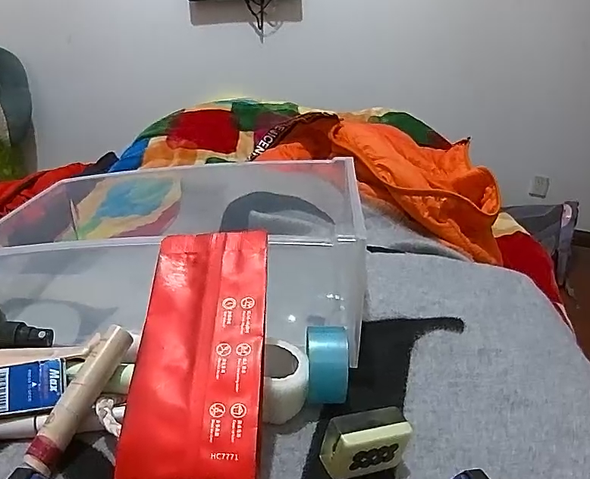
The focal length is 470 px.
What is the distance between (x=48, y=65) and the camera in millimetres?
1724

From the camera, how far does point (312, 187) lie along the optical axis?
37.7 cm

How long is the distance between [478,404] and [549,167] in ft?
6.473

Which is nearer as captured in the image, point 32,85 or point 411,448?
point 411,448

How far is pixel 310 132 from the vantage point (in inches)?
27.06

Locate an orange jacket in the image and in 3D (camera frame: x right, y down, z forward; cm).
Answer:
[415,175], at (15.6, -8.7, 59.7)

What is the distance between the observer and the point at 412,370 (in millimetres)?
249

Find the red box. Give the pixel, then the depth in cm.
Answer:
[206, 372], 17.9 cm

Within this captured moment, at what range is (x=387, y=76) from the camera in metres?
1.748

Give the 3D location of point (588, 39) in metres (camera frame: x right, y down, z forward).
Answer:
(1.231, -0.917, 1.569)

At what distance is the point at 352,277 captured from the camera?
0.231m

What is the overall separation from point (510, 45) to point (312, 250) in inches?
72.71

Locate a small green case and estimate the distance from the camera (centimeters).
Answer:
[365, 444], 17.3 centimeters

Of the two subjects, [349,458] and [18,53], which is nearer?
[349,458]

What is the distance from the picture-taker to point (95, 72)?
175.2cm

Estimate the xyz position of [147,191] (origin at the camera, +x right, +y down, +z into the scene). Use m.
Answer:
(-0.124, -0.044, 0.387)

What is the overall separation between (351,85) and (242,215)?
153.0cm

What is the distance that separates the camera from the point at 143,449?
0.156 meters

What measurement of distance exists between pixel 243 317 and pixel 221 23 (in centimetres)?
174.4

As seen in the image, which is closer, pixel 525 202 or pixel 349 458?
pixel 349 458
